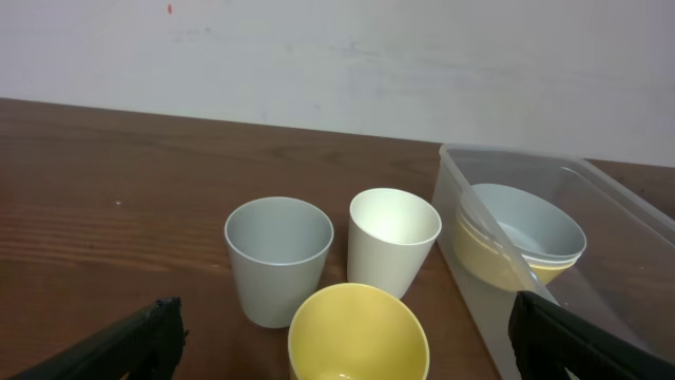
Suppose the picture is drawn on a screen starting at its top row. Which shows up first, the yellow cup located at (357, 338) or the white cup located at (277, 227)?
A) the white cup
B) the yellow cup

A

Which way should the wrist camera pan, right or left, to push the container located at (615, 288) out of the image soonest?
A) right
B) left

B

With respect to the white cup located at (277, 227), does a rightward slide of the gripper in the camera image move it away from it or toward it?
A) toward it
B) away from it

B

Is the strip of image to the left of the container located at (615, 288) narrower than the strip to its right?
A) yes
B) no

B

